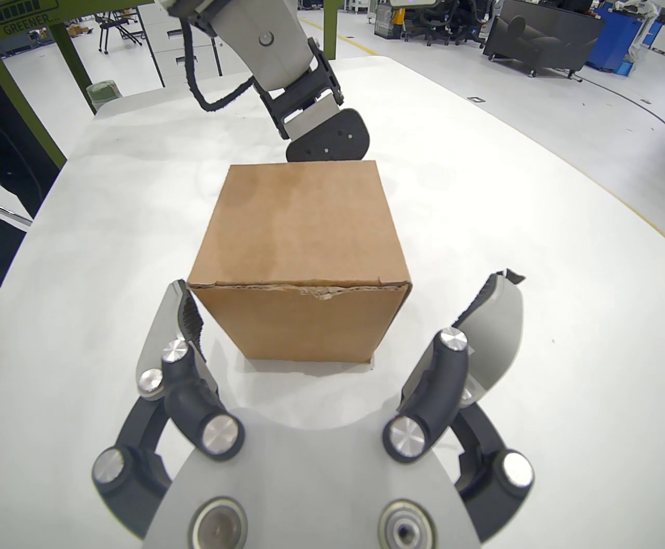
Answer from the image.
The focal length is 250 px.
From the camera, how far is the spot at pixel (100, 134)? Round it.
About 36 centimeters
Relative to the camera, is the spot at pixel (85, 15) farther off than the carton @ (301, 238)? Return a boolean.
True
Tell me how far into the scene the spot at pixel (192, 406) sits, measured from the camera. Round it.
About 6 centimeters
What depth would a depth sensor at the camera report for the spot at pixel (158, 388)? Round it.
About 7 centimeters
The spot at pixel (533, 246) is how far from the camera? Round it.
About 20 centimeters
